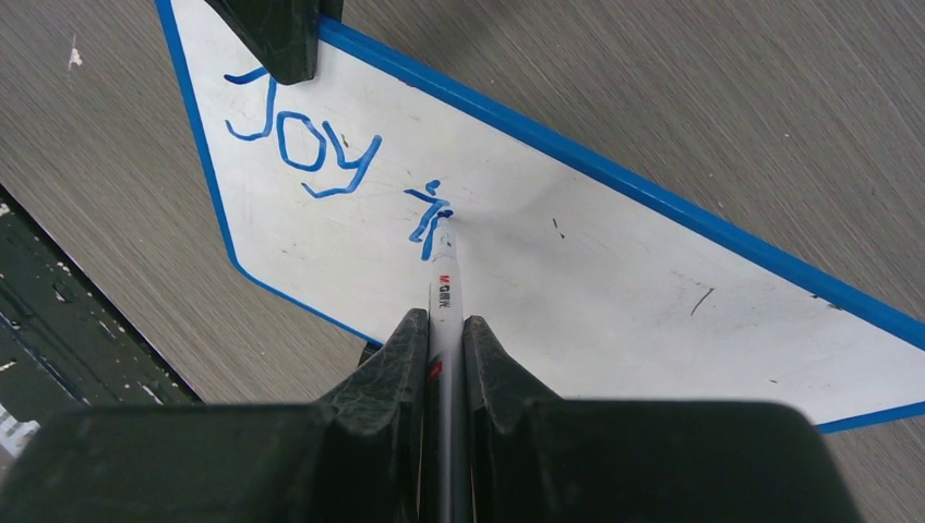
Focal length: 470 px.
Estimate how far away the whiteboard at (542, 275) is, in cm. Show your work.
Physical span ≈ 29.8 cm
Endpoints: (185, 97), (846, 427)
Span in the image = √((846 − 185)² + (427 − 97)²) = 739 px
Depth = focal length × physical span ÷ span in the image = 470 × 29.8 ÷ 739 = 19.0 cm
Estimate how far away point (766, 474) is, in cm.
3.2
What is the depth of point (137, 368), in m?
0.34
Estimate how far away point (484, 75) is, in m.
0.32
